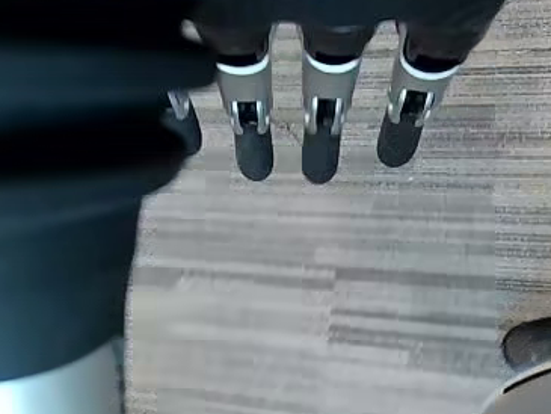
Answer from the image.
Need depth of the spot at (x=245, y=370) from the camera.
588 millimeters.
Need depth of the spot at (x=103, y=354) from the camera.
65 millimeters.
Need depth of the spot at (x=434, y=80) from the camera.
131 millimeters.
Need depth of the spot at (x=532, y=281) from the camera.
524 millimeters.
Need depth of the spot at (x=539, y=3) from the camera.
561 millimeters.
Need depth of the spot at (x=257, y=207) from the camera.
618 millimeters.
